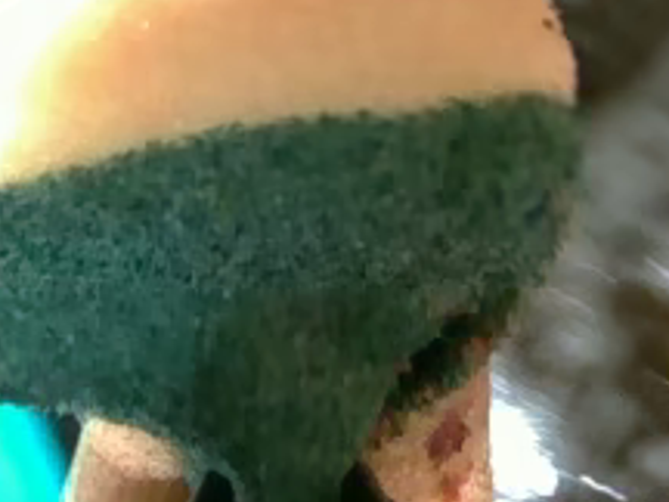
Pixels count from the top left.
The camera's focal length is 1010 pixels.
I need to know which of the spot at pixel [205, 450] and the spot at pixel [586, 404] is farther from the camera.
The spot at pixel [586, 404]
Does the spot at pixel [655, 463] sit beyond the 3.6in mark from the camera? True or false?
True
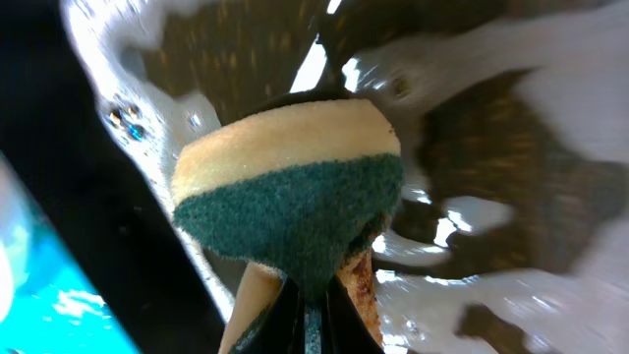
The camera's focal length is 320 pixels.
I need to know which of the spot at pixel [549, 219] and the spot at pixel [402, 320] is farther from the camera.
The spot at pixel [402, 320]
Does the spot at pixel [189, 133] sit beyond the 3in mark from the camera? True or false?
True
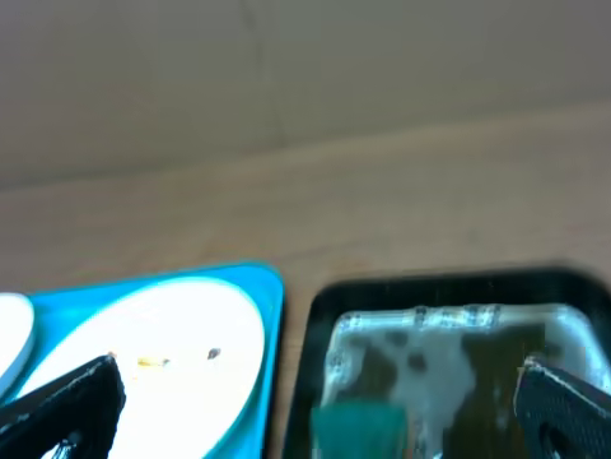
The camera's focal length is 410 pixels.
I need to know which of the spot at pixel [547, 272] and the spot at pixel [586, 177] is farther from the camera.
The spot at pixel [586, 177]
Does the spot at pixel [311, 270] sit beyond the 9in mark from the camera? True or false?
True
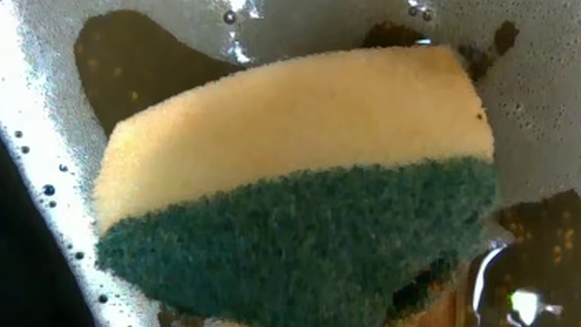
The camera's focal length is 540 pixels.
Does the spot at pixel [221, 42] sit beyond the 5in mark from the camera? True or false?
False
